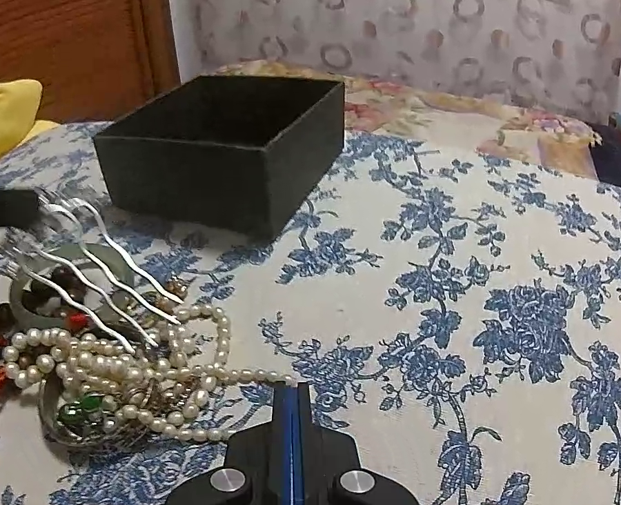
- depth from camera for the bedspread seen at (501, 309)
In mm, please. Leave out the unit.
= 193
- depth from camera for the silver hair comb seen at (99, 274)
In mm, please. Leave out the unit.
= 213
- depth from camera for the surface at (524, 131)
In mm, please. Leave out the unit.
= 1080
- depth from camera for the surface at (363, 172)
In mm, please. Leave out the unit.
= 300
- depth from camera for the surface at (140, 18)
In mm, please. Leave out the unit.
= 1156
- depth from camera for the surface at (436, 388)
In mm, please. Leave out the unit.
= 161
